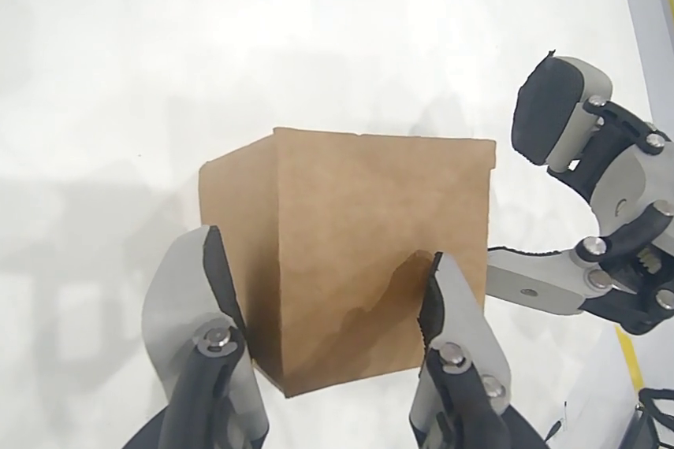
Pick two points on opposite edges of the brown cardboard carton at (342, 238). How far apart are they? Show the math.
Physical size ≈ 7.9 cm
Endpoints: (334, 384), (349, 134)
Size in the image = sqrt((349 - 334)^2 + (384 - 134)^2) = 250 px
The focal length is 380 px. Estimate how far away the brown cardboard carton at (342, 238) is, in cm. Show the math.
Depth = focal length * physical size / size in the image = 380 * 7.9 / 250 = 12.0 cm
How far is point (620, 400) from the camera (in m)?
1.89
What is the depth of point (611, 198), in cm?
17.8
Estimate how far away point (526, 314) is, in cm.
33.6
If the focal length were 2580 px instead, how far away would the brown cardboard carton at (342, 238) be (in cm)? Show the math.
Depth = focal length * physical size / size in the image = 2580 * 7.9 / 250 = 81.5 cm
